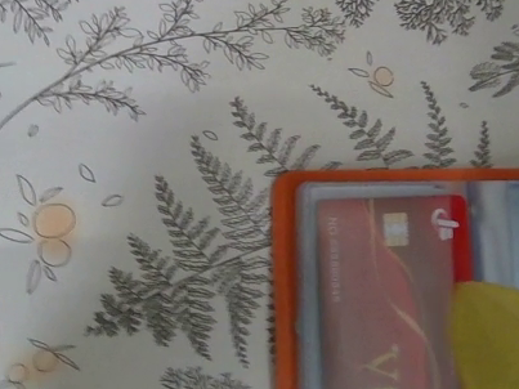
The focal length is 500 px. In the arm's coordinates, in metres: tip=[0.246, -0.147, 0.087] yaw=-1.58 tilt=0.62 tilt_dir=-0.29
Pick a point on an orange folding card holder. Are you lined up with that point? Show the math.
Orange folding card holder: at (285, 192)
Where the gripper would land if it went straight down: (174, 263)
Offset right in the picture ≈ 0.038 m
Offset up in the picture ≈ 0.022 m
Picture right, in the arm's axes = (cos(yaw), sin(yaw)) = (cos(-1.58), sin(-1.58)) = (-0.009, -1.000)
Picture up, in the arm's axes = (-sin(yaw), cos(yaw)) = (1.000, -0.009)
Move = offset right × picture right + offset up × picture up = 0.038 × (-0.009, -1.000) + 0.022 × (1.000, -0.009) = (0.022, -0.038) m
New position = tip + move = (0.246, -0.147) + (0.022, -0.038) = (0.268, -0.185) m
Distance to move = √(0.022² + (-0.038)²) = 0.044 m
Lined up (within 0.02 m)? 0.044 ≥ 0.02, so no
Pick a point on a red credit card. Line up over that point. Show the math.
Red credit card: at (393, 255)
Where the gripper would land if it went straight down: (174, 263)
Offset right in the picture ≈ 0.072 m
Offset up in the picture ≈ 0.002 m
Picture right, in the arm's axes = (cos(yaw), sin(yaw)) = (cos(-1.58), sin(-1.58)) = (-0.009, -1.000)
Picture up, in the arm's axes = (-sin(yaw), cos(yaw)) = (1.000, -0.009)
Move = offset right × picture right + offset up × picture up = 0.072 × (-0.009, -1.000) + 0.002 × (1.000, -0.009) = (0.001, -0.072) m
New position = tip + move = (0.246, -0.147) + (0.001, -0.072) = (0.247, -0.219) m
Distance to move = √(0.001² + (-0.072)²) = 0.072 m
Lined up to begin with (within 0.02 m)? 0.072 ≥ 0.02, so no
